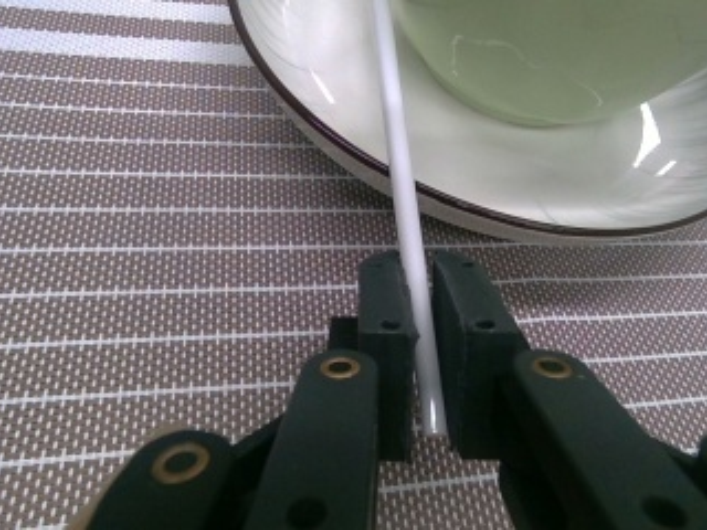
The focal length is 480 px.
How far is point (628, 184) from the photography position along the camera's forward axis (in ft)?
0.500

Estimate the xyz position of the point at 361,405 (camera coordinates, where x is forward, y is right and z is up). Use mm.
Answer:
(63, 1, -18)

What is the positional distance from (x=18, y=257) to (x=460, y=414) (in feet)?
0.373

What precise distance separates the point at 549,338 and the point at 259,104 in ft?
0.383

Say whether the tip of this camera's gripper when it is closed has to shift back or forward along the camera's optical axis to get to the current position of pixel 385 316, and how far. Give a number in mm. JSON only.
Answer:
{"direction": "back", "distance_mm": 33}

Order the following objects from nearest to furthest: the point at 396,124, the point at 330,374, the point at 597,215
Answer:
the point at 330,374, the point at 396,124, the point at 597,215

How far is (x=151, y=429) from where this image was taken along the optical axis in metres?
0.106

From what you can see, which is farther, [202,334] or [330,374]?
[202,334]

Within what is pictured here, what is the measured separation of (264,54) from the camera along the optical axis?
5.17 inches

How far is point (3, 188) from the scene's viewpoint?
131 mm

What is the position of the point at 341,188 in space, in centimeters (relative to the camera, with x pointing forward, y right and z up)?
(14.8, -0.4, 2.3)

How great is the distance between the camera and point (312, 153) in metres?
0.153

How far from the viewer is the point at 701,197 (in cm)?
13.2

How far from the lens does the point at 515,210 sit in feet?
0.464

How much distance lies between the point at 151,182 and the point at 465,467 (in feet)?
0.372

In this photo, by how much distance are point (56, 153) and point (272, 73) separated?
0.069 metres

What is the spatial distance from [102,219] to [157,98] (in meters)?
0.048

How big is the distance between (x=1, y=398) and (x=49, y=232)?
4.3cm

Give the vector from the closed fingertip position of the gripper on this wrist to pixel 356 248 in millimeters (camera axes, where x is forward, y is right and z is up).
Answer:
(24, -12, 12)

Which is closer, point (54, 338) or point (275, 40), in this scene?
point (54, 338)

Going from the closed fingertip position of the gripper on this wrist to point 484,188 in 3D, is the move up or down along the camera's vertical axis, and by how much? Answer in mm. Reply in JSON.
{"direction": "up", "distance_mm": 31}

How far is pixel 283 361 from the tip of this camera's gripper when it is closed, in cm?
3.4

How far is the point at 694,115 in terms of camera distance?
16.5 cm

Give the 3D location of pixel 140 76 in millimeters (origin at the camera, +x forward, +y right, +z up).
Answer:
(159, -70, 62)

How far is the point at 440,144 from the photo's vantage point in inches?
6.03

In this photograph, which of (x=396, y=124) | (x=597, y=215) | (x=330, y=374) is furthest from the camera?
(x=597, y=215)

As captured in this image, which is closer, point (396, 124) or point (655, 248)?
point (396, 124)
